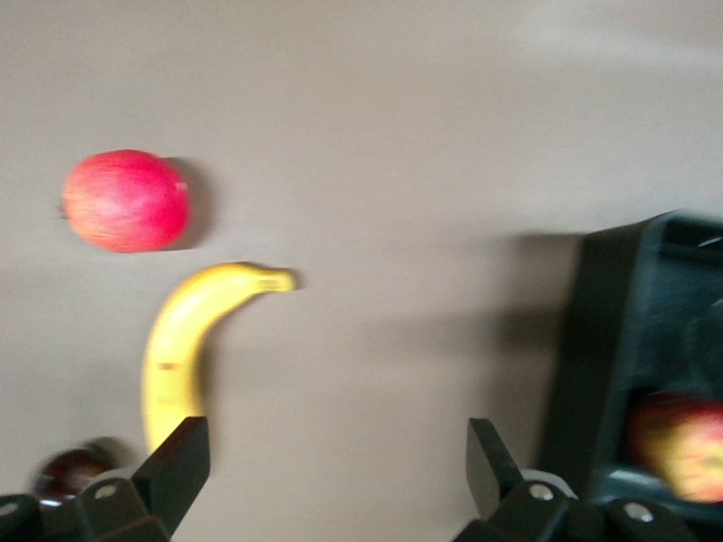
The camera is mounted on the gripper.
> If you average the pixel positions of the banana @ 186,348 and the dark round fruit @ 70,474, is the result to the left or right of the banana @ 186,348?
(A) left
(B) right
(A)
> If the dark round fruit @ 70,474 and the banana @ 186,348 were accidentally swapped, on which side of the dark round fruit @ 70,474 would the banana @ 186,348 then be, right or left?
(A) left
(B) right
(A)
